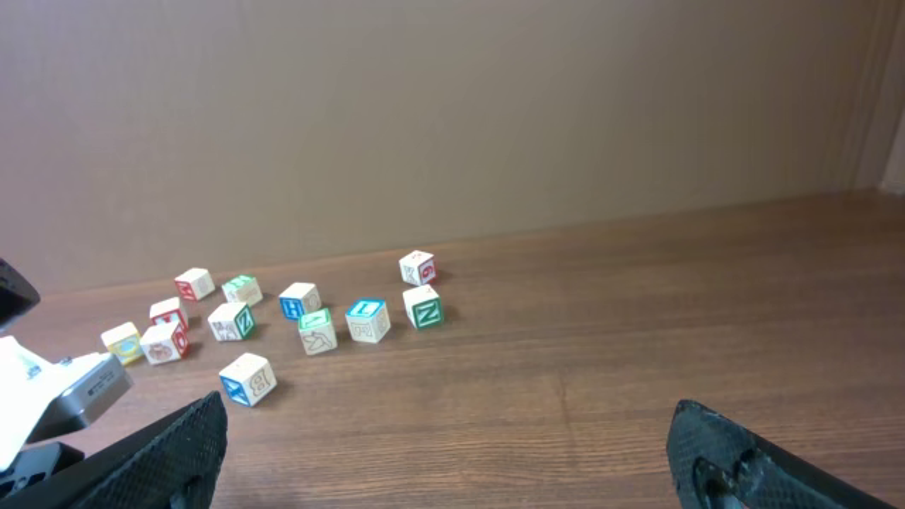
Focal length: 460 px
Prompt: If the pale wooden letter cube seen at (x=120, y=338) were moved slightly leftward in the frame, would it get farther from the green-marked cube seen at (x=422, y=299) in the image?
Response: Yes.

Prompt: Stitching this image onto the right end of a panorama, would the pale wooden letter cube seen at (x=120, y=338) sit nearer the stitch line than the far edge?
Response: Yes.

